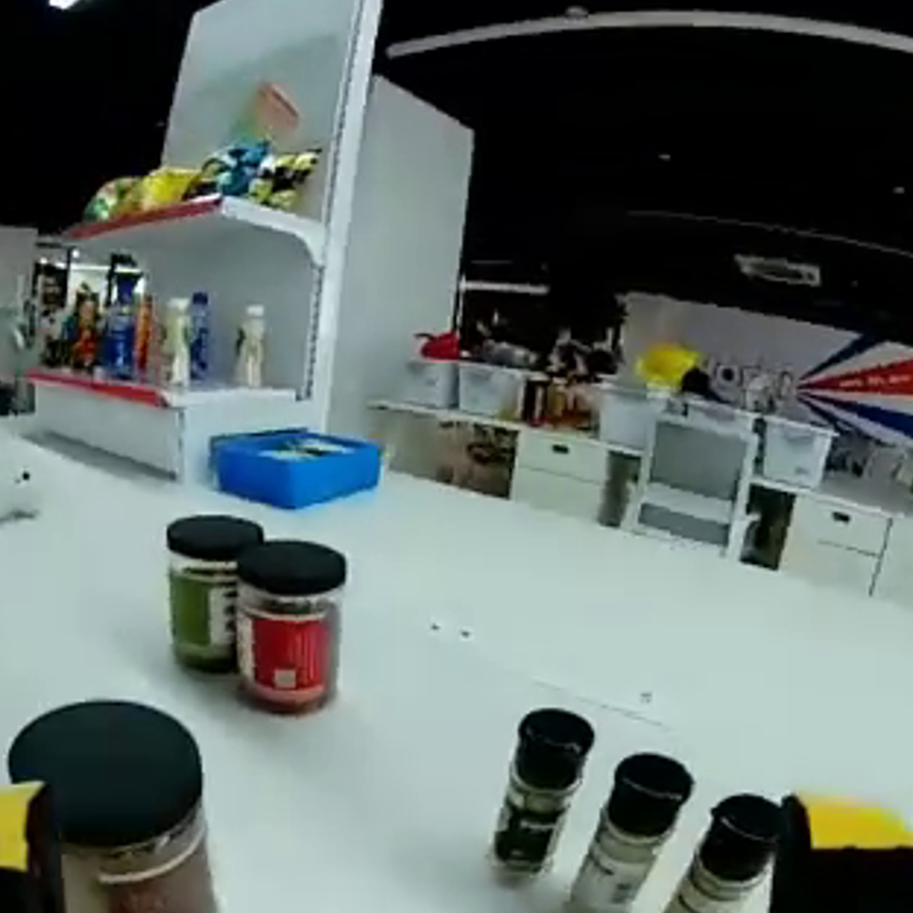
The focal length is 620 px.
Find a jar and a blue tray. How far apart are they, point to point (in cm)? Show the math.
Jar: at (118, 768), depth ≈ 20.9 cm
Blue tray: at (276, 466), depth ≈ 100.2 cm
Offset across the image ≈ 20.3 cm
Depth offset = 100.2 − 20.9 = 79.3 cm
Distance = √(offset across the image² + depth offset²) = √(20.3² + 79.3²) = 81.9 cm
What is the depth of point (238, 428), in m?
1.17
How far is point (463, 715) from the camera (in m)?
0.49
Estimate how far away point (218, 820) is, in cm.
33.5
